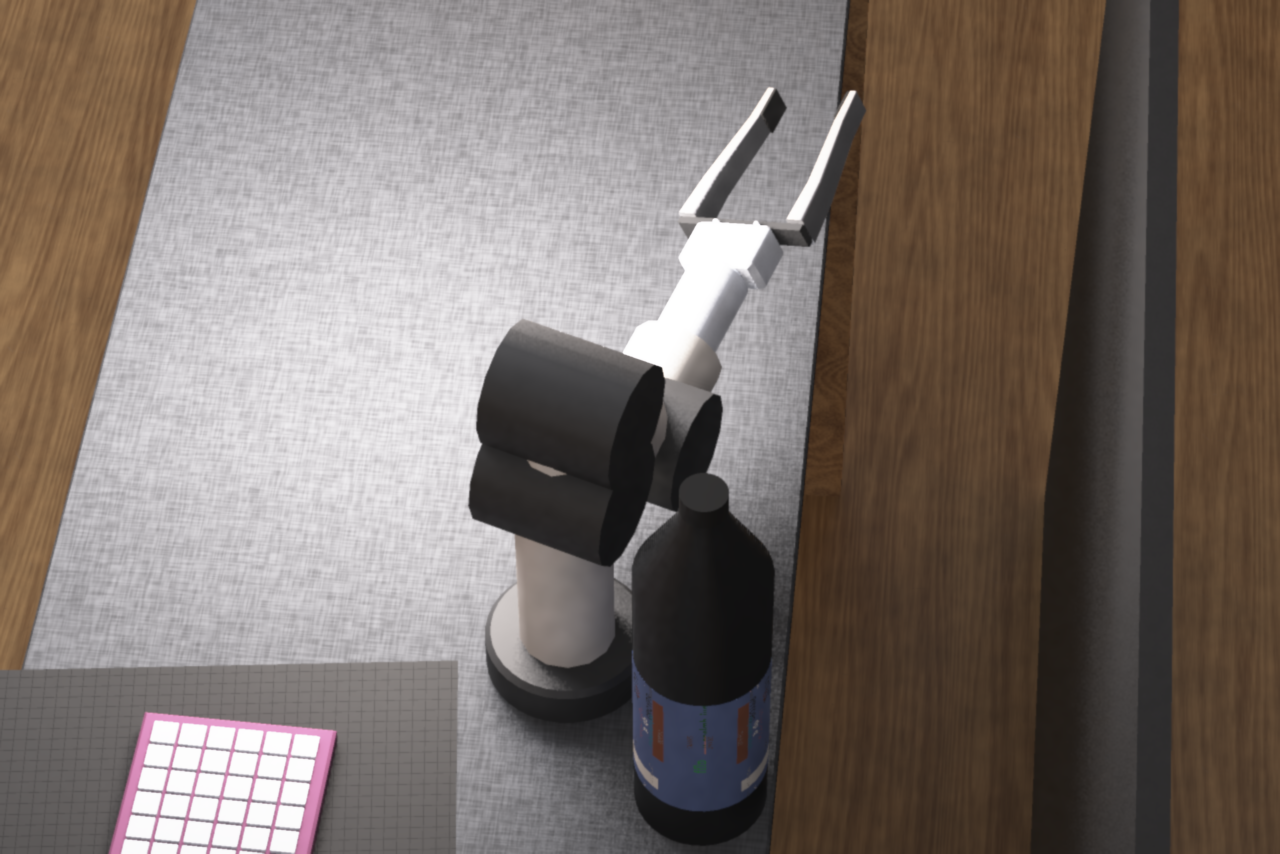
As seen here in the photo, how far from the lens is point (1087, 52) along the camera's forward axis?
4.151 m

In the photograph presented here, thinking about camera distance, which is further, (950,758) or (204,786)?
(950,758)

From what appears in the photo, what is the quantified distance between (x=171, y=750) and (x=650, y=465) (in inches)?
14.78

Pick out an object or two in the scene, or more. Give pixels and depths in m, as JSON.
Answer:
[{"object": "bottle", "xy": [701, 670], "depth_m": 2.247}]

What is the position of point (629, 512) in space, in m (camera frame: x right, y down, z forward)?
(-0.007, 0.055, 2.345)

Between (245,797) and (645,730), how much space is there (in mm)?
276

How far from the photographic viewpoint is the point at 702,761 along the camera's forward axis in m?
2.321

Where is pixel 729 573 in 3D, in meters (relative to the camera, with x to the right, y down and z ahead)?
(0.054, 0.088, 2.207)

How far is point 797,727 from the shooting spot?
11.644 ft

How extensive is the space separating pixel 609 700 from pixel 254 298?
46.4cm

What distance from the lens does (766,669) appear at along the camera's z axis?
2.289 m

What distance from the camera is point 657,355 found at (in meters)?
2.461

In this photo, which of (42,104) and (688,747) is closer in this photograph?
(688,747)

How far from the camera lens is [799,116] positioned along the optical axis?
9.276 feet

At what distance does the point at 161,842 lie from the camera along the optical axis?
2381mm

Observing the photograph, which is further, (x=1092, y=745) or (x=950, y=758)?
(x=950, y=758)

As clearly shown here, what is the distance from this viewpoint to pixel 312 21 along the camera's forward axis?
2899 millimetres

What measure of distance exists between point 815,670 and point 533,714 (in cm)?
116.6
